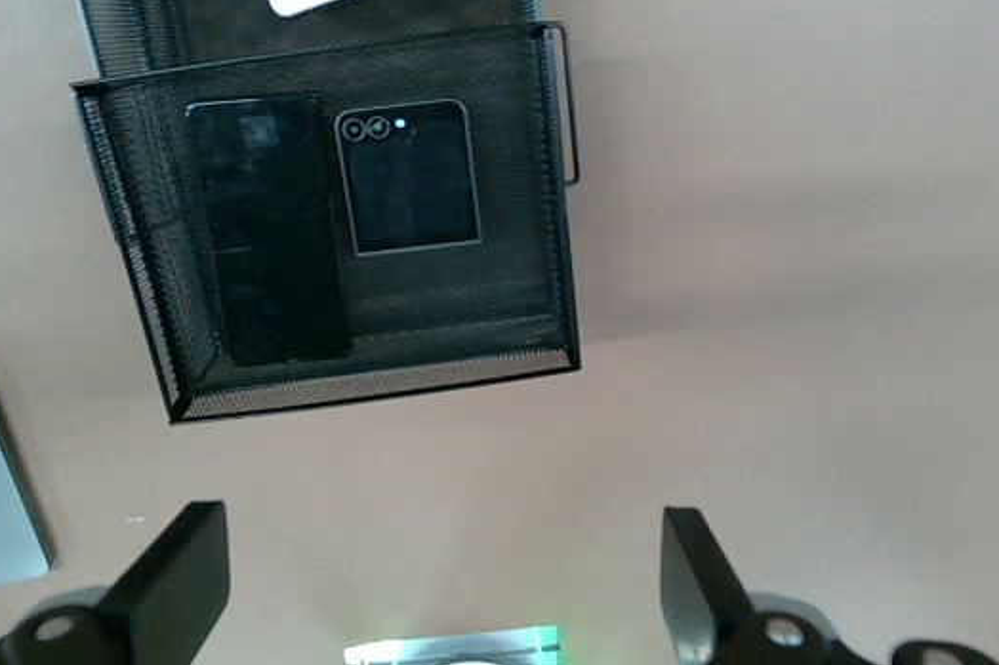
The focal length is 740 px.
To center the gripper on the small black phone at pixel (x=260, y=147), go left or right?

For the small black phone at pixel (x=260, y=147), it's left.

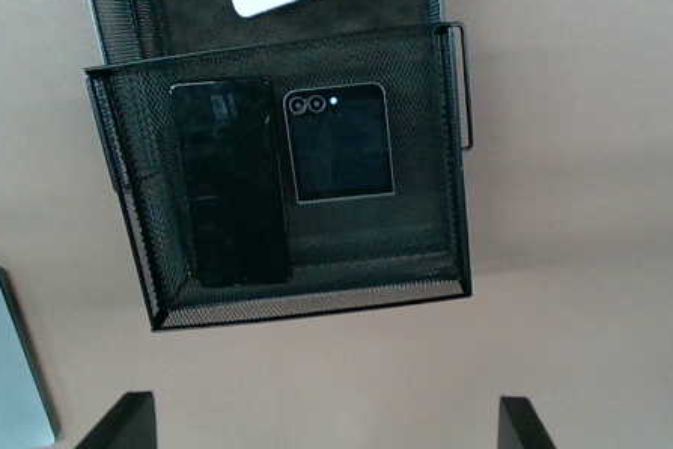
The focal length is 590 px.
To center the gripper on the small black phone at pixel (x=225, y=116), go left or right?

For the small black phone at pixel (x=225, y=116), it's left.

